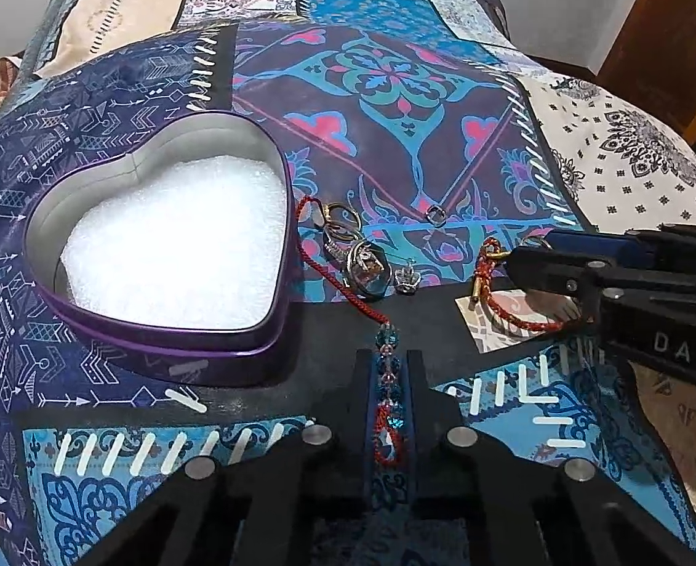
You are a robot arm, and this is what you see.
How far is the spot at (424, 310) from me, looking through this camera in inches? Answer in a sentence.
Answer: The distance from the camera to the spot at (424, 310) is 5.6 inches.
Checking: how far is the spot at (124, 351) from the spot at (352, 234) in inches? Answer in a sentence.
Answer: The estimated distance from the spot at (352, 234) to the spot at (124, 351) is 4.0 inches.
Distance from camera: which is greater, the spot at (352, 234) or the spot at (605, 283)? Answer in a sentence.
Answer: Of the spot at (352, 234) and the spot at (605, 283), the camera is farther from the spot at (352, 234).
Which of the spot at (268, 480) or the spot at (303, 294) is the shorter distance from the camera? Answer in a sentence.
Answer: Of the two, the spot at (268, 480) and the spot at (303, 294), the one nearest the camera is the spot at (268, 480).
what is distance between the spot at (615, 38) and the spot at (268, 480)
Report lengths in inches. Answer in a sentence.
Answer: The Euclidean distance from the spot at (615, 38) to the spot at (268, 480) measures 91.3 inches.
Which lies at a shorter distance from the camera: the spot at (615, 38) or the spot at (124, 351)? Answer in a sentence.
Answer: Measured from the camera, the closer of the spot at (615, 38) and the spot at (124, 351) is the spot at (124, 351).
